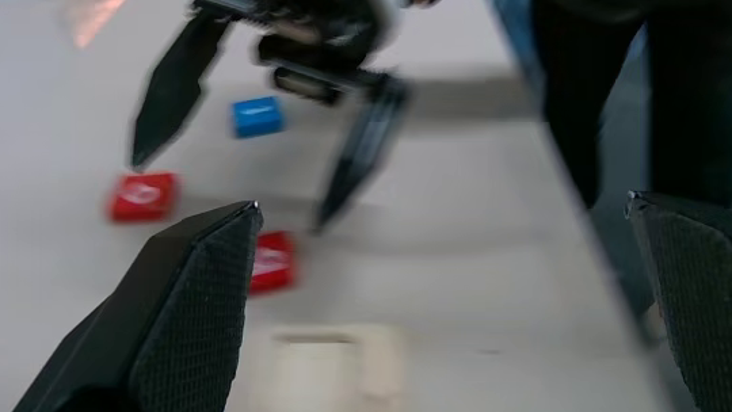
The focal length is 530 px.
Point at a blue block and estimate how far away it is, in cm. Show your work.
Location: (258, 115)
Edges: (233, 121), (280, 113)
Size in the image = sqrt((280 - 233)^2 + (121 - 113)^2) = 48 px
True size: about 2.9 cm
Distance = focal length * true size / size in the image = 530 * 2.9 / 48 = 32.0 cm
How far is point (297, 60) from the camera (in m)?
0.246
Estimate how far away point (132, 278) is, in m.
0.069
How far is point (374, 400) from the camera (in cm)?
20.0
